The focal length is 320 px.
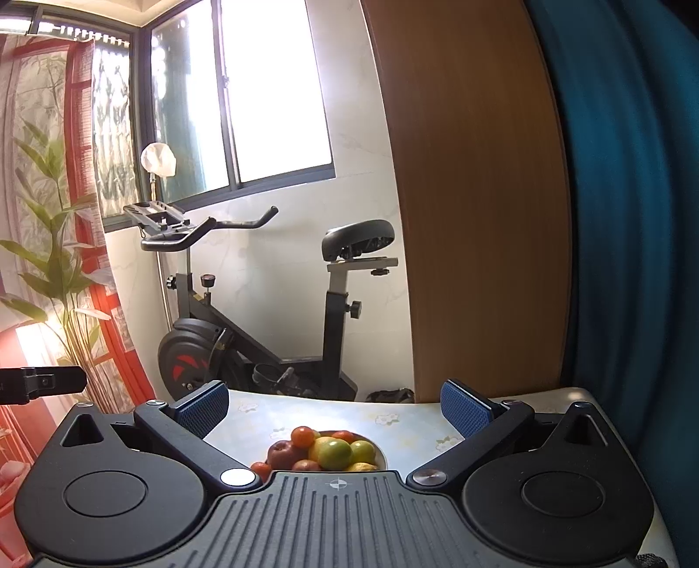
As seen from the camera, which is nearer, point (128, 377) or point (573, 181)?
point (573, 181)

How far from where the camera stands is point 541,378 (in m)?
0.572

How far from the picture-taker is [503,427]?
72mm

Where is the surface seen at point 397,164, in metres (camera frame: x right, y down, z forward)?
(0.107, -0.241, 0.515)

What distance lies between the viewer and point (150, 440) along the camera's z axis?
0.071m

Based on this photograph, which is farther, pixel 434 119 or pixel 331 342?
pixel 331 342

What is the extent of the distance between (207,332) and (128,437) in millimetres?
1162

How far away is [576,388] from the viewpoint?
1.748 feet

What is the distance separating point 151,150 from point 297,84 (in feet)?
2.608

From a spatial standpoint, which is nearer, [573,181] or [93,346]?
[573,181]

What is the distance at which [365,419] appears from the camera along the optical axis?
610 mm

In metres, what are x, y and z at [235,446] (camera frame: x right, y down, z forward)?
(-0.192, 0.271, 0.568)

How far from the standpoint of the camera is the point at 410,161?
0.506m

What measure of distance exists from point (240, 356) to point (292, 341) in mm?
279

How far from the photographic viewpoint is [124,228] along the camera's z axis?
4.101 ft

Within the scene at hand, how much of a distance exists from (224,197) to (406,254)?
1059 mm

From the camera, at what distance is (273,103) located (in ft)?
4.055
